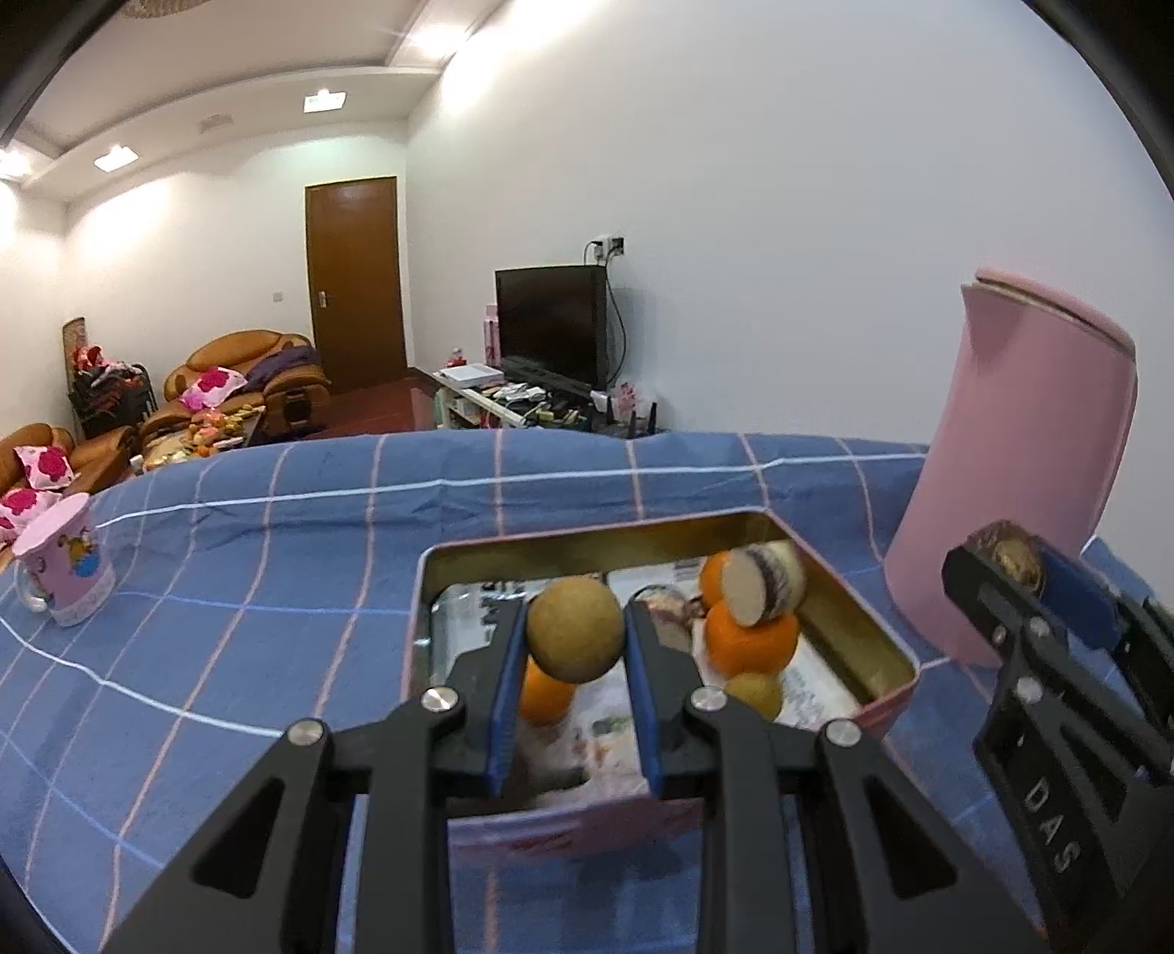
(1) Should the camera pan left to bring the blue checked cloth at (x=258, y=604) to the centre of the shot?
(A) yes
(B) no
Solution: A
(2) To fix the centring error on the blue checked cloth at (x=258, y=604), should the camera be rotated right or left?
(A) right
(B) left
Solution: B
